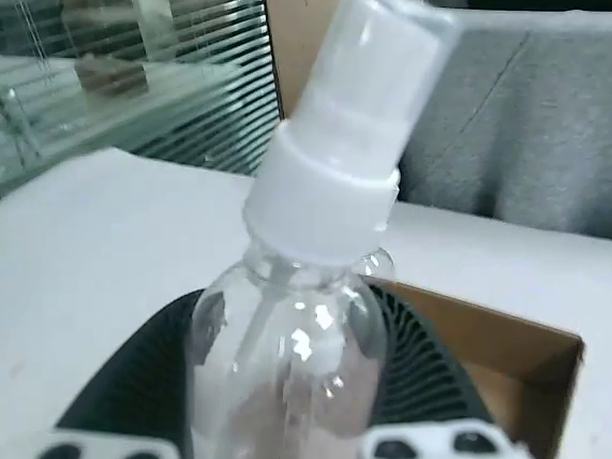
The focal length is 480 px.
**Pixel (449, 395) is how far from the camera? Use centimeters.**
8.7 cm.

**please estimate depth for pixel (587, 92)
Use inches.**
16.7 in.

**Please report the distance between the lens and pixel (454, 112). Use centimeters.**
49.4 cm.

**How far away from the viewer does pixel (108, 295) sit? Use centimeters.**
46.8 cm.

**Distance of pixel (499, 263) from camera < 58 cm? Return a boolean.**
True

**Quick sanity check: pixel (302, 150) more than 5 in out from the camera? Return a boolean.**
False

